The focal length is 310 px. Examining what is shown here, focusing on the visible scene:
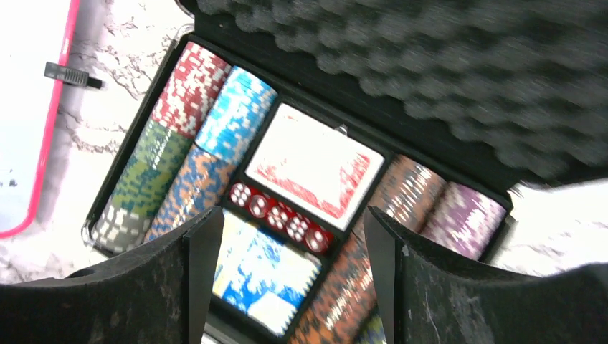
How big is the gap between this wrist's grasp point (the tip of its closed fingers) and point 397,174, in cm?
10.2

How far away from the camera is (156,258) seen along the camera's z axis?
0.279ft

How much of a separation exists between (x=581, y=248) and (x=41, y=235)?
1.596 feet

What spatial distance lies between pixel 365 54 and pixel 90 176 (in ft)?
0.921

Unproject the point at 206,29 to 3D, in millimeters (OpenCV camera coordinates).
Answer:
(-78, -114, 243)

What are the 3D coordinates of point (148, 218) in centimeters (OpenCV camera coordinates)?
(-13.0, 3.7, 25.5)

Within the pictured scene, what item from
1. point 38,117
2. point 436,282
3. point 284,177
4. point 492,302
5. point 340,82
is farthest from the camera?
point 38,117

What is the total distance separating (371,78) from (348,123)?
0.036 meters

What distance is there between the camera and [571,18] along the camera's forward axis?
4.20 inches

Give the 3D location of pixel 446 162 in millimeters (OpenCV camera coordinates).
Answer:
(99, -8, 217)

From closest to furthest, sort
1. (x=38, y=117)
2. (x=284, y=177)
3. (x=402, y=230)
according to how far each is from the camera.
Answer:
(x=402, y=230) < (x=284, y=177) < (x=38, y=117)

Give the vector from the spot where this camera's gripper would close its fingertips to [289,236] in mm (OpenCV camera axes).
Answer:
(-8, 32, 100)

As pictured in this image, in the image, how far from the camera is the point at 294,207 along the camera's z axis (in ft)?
0.820

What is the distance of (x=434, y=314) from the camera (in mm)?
69

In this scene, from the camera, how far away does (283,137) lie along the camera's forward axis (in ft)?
0.817

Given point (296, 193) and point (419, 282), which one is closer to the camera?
point (419, 282)

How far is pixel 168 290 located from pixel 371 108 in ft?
0.592

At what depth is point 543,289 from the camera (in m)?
0.041

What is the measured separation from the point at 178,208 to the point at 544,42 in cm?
23.7

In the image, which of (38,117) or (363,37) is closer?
(363,37)

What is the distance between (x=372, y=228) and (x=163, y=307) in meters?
0.082

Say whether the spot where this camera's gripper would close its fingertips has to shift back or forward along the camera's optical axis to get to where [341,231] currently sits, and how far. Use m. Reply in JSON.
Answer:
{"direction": "forward", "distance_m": 0.093}

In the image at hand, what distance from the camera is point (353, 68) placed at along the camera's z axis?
0.209 meters

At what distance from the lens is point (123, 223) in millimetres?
246

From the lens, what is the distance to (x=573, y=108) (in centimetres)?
14.3

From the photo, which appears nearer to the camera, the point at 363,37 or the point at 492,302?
the point at 492,302

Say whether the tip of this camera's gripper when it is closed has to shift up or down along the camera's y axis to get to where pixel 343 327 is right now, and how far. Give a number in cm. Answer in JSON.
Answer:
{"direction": "down", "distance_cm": 9.1}
